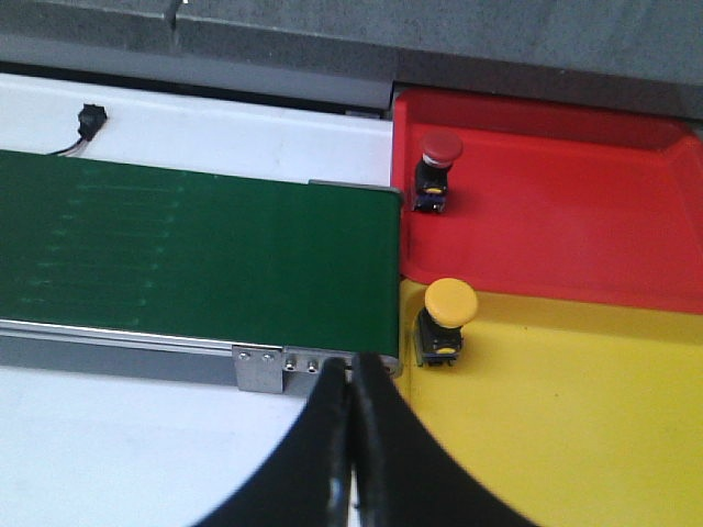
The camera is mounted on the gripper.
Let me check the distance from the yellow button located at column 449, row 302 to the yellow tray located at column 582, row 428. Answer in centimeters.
14.5 cm
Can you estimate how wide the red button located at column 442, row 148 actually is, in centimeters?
3.4 cm
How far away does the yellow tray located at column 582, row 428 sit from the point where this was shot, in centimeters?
40.6 cm
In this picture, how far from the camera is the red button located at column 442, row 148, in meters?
0.469 m
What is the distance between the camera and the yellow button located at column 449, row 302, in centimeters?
37.6 cm
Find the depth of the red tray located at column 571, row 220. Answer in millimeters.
532 mm
